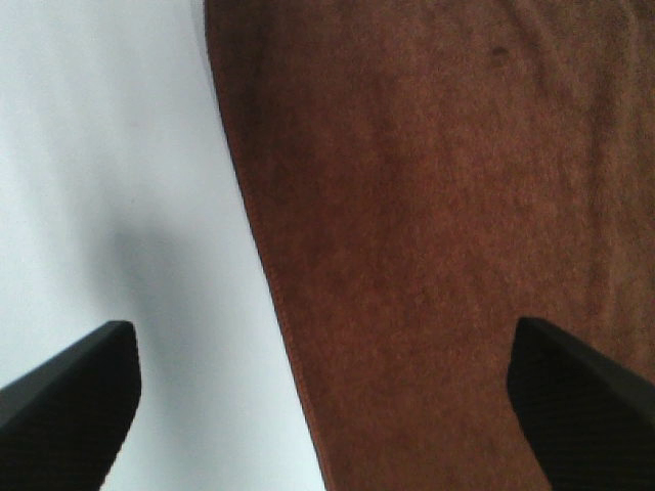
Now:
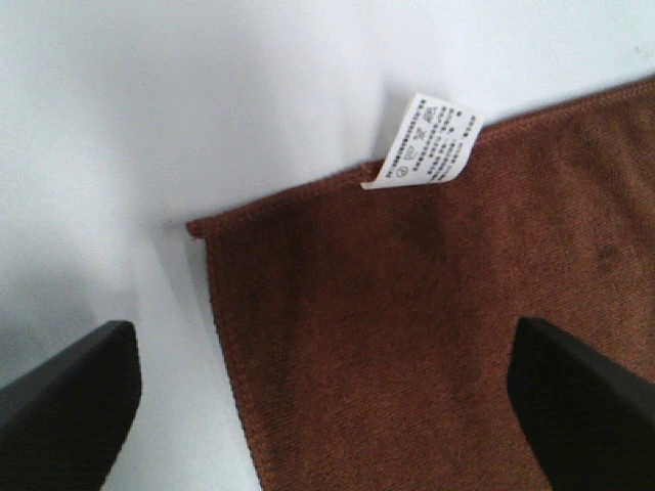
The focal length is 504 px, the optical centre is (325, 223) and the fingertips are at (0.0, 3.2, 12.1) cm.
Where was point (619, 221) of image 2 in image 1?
[509, 28]
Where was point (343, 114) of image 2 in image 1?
out of view
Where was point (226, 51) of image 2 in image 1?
out of view
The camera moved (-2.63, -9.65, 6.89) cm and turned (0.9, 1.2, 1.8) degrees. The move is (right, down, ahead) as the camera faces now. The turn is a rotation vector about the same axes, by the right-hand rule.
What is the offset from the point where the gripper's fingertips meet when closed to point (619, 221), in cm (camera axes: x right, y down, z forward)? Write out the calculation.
Same point in image 1: (509, 28)
Lens distortion: small
Without the rotation = (509, 28) rotated by (-0.9, -1.2, -1.8) degrees = (490, 33)
Shift in y = 33 − 221 = -188 px
Pixels from centre = 33 − 223 = -190 px
Depth = (focal length × move down − pixels from centre × move ahead) ÷ shift = (504 × (-9.65) − (-190) × 6.89) ÷ (-188) = (-4863.6 − (-1309.1)) ÷ (-188) = -3554.5 ÷ (-188) = 18.9 cm
Right of the camera = (x − centre x) × depth ÷ focal length = (619 − 325) × 18.9 ÷ 504 = 11.0 cm
Down from the camera = (y − centre y) × depth ÷ focal length = (221 − 223) × 18.9 ÷ 504 = -0.1 cm
Offset = (right, down, depth) − fingertips = (11.0, -0.1, 18.9) − (0.0, 3.2, 12.1) = (11.0, -3.3, 6.8) cm
Would the fingertips close on that exact spot? no
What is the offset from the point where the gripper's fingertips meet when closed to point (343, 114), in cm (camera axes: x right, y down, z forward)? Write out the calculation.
Same point in image 1: out of view, so can't triangulate
Depth by eye ≈ 16.0 cm
Right of the camera = (x − centre x) × depth ÷ focal length = (343 − 325) × 16.0 ÷ 504 = 0.6 cm
Down from the camera = (y − centre y) × depth ÷ focal length = (114 − 223) × 16.0 ÷ 504 = -3.5 cm
Offset = (right, down, depth) − fingertips = (0.6, -3.5, 16.0) − (0.0, 3.2, 12.1) = (0.6, -6.7, 3.9) cm
Would the fingertips close on that exact spot? no
